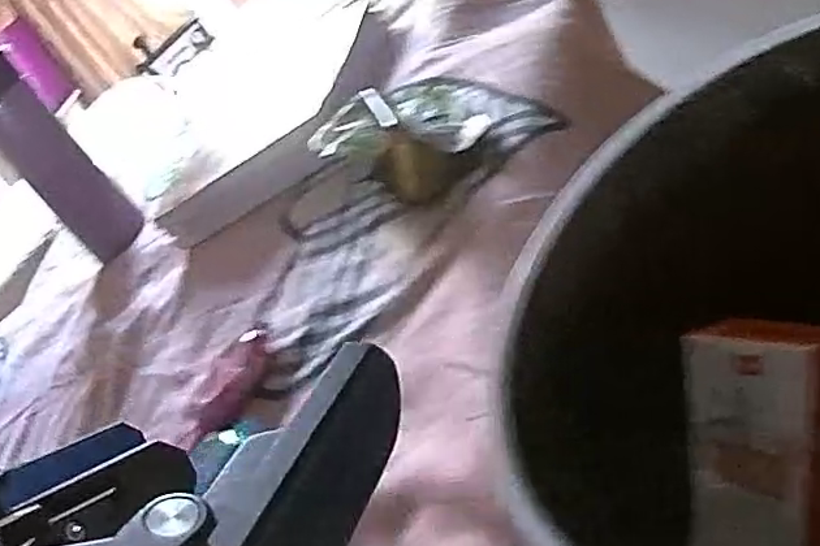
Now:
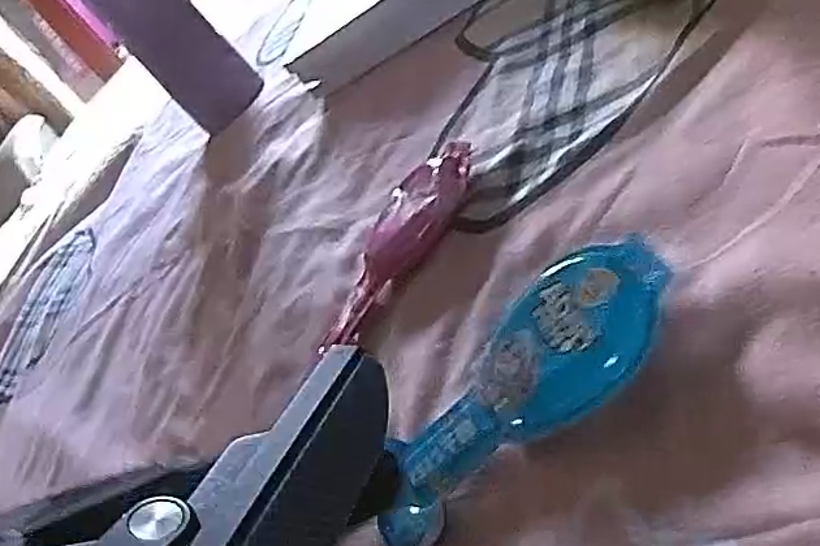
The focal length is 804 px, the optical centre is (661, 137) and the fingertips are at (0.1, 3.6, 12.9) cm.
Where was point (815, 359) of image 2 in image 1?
[446, 541]
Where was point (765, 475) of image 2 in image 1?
out of view
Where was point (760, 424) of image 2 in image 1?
out of view
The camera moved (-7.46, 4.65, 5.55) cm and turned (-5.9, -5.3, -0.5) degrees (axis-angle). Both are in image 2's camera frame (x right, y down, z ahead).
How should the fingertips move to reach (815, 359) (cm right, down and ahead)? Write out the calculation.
Match in image 1: (446, 541)
Lens distortion: too large to triangulate
Depth by eye ≈ 16.0 cm
Right of the camera ≈ 3.2 cm
Down from the camera ≈ 4.6 cm
From the fingertips = (right, down, depth) - fingertips = (3.2, 4.6, 16.0) - (0.1, 3.6, 12.9) = (3.1, 1.0, 3.1) cm
Would closing now pinch that exact spot? no
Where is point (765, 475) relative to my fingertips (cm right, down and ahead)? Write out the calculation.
Match in image 1: out of view, so can't triangulate
Depth by eye ≈ 15.2 cm
Right of the camera ≈ 2.1 cm
Down from the camera ≈ 6.9 cm
From the fingertips = (right, down, depth) - fingertips = (2.1, 6.9, 15.2) - (0.1, 3.6, 12.9) = (2.0, 3.3, 2.3) cm
Would closing now pinch that exact spot? no
